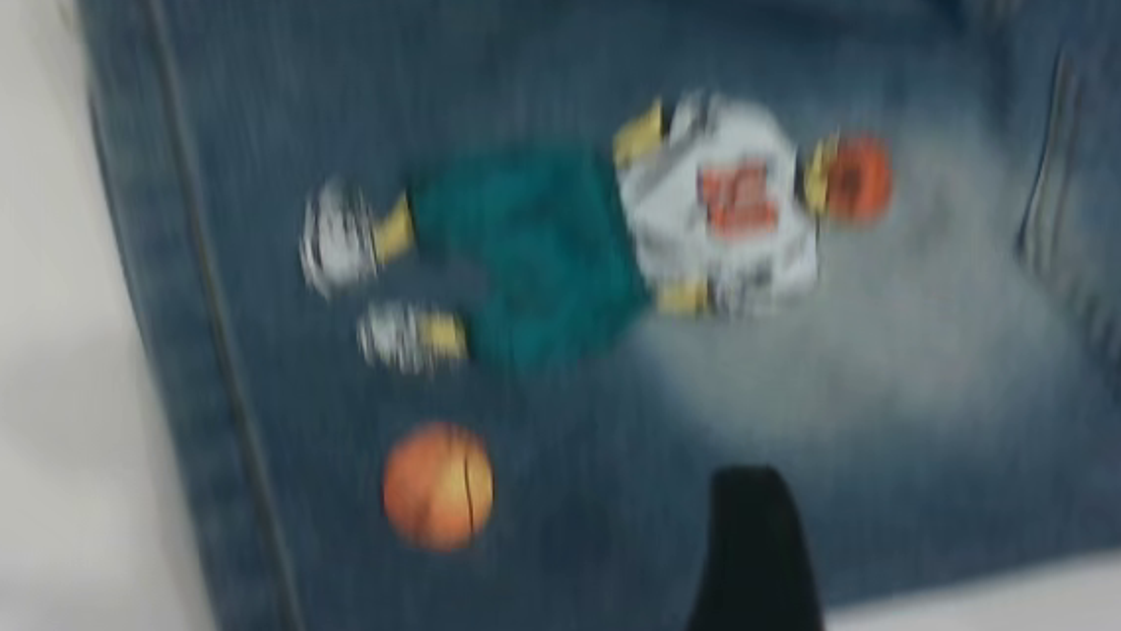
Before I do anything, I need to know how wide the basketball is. 2.3 cm.
